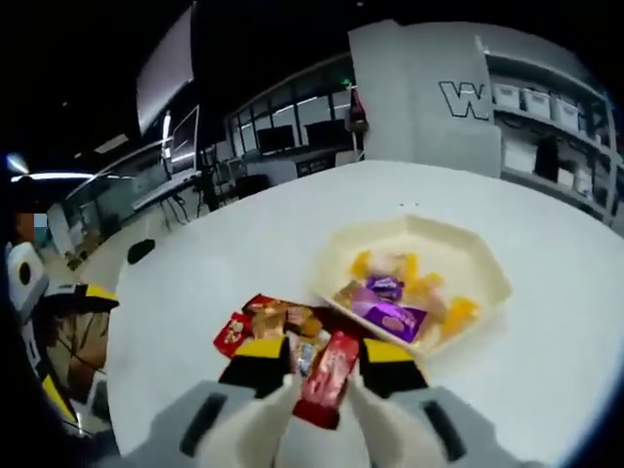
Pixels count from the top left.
Question: Give me the range from the camera to the red snack bar located at x=330, y=378.
(a) 55.1 centimetres
(b) 12.0 centimetres
(c) 118.1 centimetres
(d) 25.7 centimetres
Answer: (b)

Question: Estimate the distance between the camera and pixel x=437, y=151.
(a) 191.1 centimetres
(b) 100.2 centimetres
Answer: (a)

Question: Tell me the distance from the camera to the purple packet located at x=388, y=320.
(a) 7.9 centimetres
(b) 14.6 centimetres
Answer: (b)

Question: Give the 3D distance separating the red snack bar located at x=330, y=378 and the purple packet located at x=388, y=320.
(a) 1.6 centimetres
(b) 6.3 centimetres
(c) 0.8 centimetres
(d) 3.1 centimetres
Answer: (b)

Question: From the camera, how far is pixel x=289, y=95?
(a) 582.0 centimetres
(b) 329.3 centimetres
Answer: (b)

Question: Distance of pixel x=235, y=124 from camera < 300 centimetres?
(a) Yes
(b) No
Answer: (b)

Question: does the camera sit more than 30 centimetres from pixel x=193, y=225
(a) No
(b) Yes
Answer: (b)

Question: Looking at this photo, what's the depth of pixel x=368, y=299?
(a) 5.0 centimetres
(b) 9.1 centimetres
(c) 16.7 centimetres
(d) 2.7 centimetres
Answer: (c)

